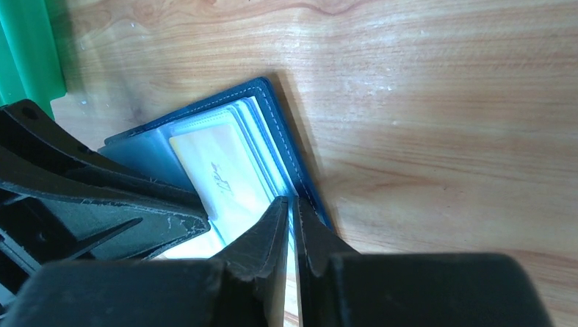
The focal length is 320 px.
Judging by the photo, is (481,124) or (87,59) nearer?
(481,124)

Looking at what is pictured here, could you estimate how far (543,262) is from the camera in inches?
4.03

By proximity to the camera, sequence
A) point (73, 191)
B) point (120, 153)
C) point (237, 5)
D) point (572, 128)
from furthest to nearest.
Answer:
point (120, 153)
point (73, 191)
point (237, 5)
point (572, 128)

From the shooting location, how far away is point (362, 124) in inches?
4.68

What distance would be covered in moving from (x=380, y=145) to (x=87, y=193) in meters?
0.141

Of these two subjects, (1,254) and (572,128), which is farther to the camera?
(1,254)

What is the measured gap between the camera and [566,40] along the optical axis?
0.251 ft

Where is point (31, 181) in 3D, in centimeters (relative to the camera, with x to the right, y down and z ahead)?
(-11.9, 0.9, 14.6)

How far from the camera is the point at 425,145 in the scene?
0.108m

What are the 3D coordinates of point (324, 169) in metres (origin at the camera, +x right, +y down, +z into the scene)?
(0.016, 0.003, 0.139)

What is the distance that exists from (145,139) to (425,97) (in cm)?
16.2

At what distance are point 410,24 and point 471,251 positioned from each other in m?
0.084

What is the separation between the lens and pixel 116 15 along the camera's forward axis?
0.582 feet

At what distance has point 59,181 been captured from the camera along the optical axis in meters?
0.154

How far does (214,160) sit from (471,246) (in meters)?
0.121

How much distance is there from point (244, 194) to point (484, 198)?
0.105 meters

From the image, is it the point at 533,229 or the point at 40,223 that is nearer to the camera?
the point at 533,229

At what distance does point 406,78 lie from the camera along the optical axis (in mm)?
103

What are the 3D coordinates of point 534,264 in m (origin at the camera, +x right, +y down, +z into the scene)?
(0.083, 0.034, 0.104)

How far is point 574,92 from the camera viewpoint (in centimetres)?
8.0

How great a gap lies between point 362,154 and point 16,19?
0.715 feet

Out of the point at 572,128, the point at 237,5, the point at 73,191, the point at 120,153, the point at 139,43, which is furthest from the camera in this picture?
the point at 120,153

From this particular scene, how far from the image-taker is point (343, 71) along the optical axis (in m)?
0.114
